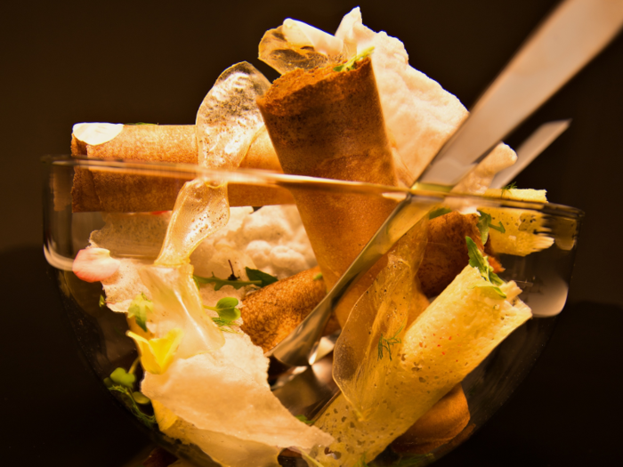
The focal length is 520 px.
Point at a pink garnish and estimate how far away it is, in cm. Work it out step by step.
Pixel: (94, 264)
Endpoints: (73, 265), (119, 263)
Apparent size = sqrt((119 - 73)**2 + (265 - 263)**2) = 46 px
Real size ~ 1.3 cm
Distance from the camera = focal length * real size / apparent size = 520 * 1.3 / 46 = 14.7 cm
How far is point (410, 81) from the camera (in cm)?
20.0
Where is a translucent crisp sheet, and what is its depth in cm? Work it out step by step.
Pixel: (379, 326)
Endpoints: (351, 404), (425, 217)
Apparent size = sqrt((425 - 351)**2 + (404 - 217)**2) = 201 px
Real size ~ 6.1 cm
Distance from the camera = focal length * real size / apparent size = 520 * 6.1 / 201 = 15.8 cm
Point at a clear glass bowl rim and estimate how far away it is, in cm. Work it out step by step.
Pixel: (295, 181)
Endpoints: (41, 159), (579, 213)
Apparent size = sqrt((579 - 41)**2 + (213 - 159)**2) = 541 px
Real size ~ 13.4 cm
Distance from the camera = focal length * real size / apparent size = 520 * 13.4 / 541 = 12.9 cm
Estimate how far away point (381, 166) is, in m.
0.169
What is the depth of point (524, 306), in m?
0.161
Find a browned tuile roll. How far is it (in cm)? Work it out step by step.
Pixel: (339, 151)
Endpoints: (318, 69), (344, 322)
Apparent size = sqrt((344 - 318)**2 + (322 - 69)**2) = 254 px
Real size ~ 7.7 cm
Distance from the camera = focal length * real size / apparent size = 520 * 7.7 / 254 = 15.8 cm
